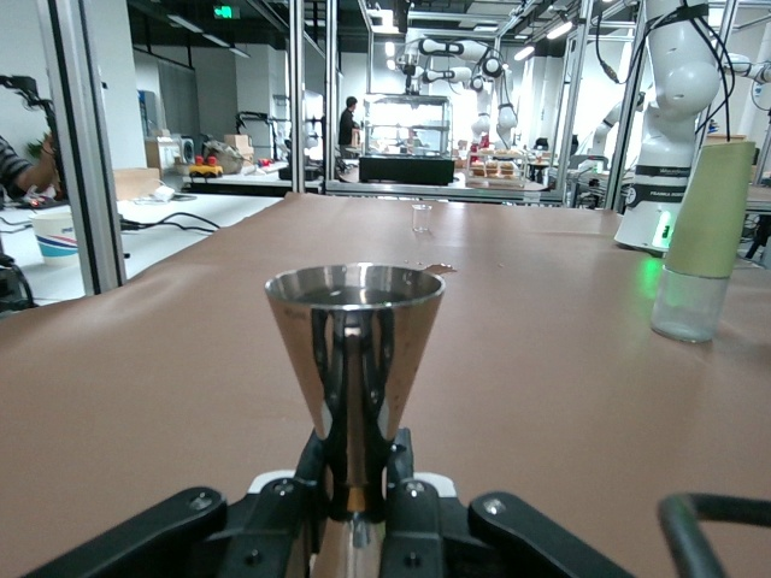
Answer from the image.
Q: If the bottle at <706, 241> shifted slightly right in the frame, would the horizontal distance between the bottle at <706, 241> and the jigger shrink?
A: no
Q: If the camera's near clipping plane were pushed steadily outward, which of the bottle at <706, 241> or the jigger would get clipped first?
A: the jigger
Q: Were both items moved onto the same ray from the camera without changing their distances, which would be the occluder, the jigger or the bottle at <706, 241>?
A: the jigger
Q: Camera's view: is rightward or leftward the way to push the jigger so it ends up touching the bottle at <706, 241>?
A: rightward
